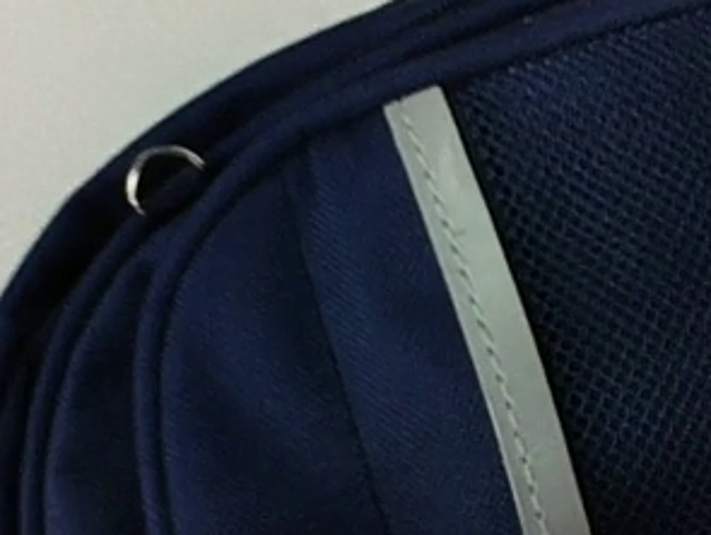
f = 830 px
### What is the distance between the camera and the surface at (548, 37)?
13.3 cm.

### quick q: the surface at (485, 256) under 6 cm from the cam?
No.

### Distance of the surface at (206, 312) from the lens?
13.4 cm.

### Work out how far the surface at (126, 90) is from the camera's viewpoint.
23.9 cm.

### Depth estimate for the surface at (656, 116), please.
12.8 cm.

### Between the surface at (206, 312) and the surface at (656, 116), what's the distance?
8.0 cm.

